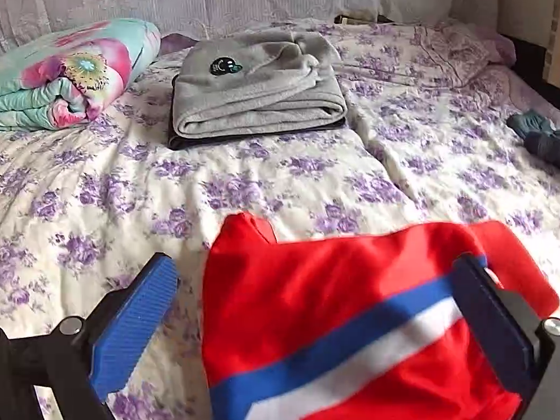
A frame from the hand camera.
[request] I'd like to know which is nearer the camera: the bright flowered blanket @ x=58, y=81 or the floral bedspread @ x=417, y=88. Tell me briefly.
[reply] It's the bright flowered blanket.
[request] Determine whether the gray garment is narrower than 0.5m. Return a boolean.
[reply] true
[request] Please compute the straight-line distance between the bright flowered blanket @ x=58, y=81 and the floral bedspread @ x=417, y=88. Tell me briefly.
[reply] About 0.707m apart.
